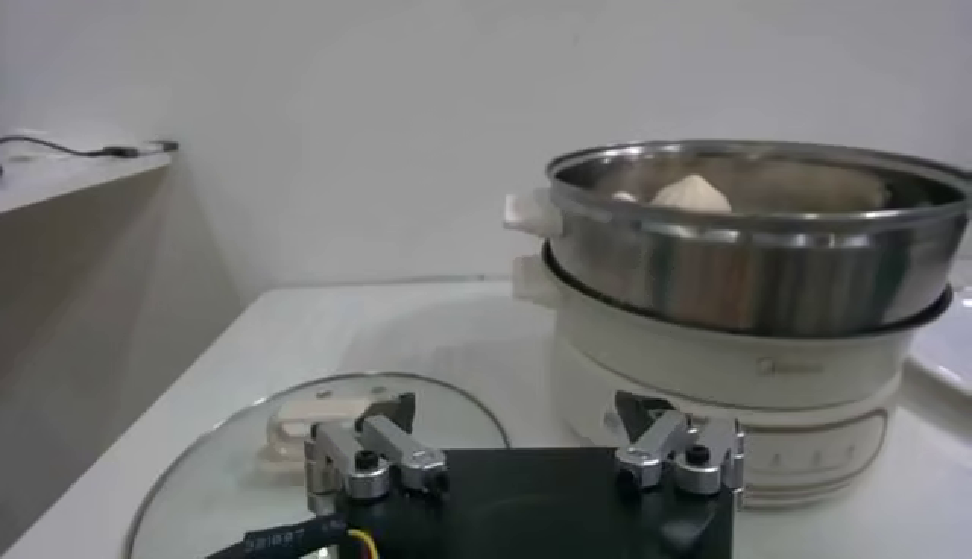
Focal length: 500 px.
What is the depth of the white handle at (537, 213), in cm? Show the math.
Real size ≈ 4.3 cm
Opposite edges: (504, 213), (559, 213)
Size in pixels = 559 - 504 = 55 px
Depth = focal length · real size / size in pixels = 500 · 4.3 / 55 = 39.1 cm
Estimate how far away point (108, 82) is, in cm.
64.1
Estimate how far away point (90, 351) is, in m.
0.791
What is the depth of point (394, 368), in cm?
54.4
